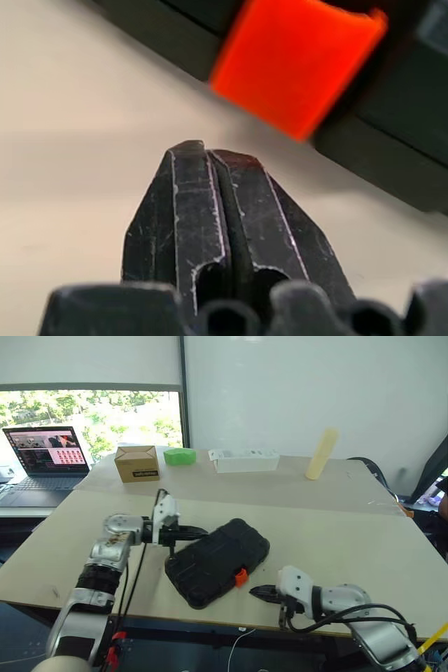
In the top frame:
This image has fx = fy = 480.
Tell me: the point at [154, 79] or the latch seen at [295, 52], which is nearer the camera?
The latch seen at [295, 52].
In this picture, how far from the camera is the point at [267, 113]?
Approx. 12.6 cm.
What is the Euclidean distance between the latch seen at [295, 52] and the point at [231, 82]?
Approx. 2.1 cm.
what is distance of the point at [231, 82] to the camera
Approx. 12.5 cm.
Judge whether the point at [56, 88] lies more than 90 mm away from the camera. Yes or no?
Yes.
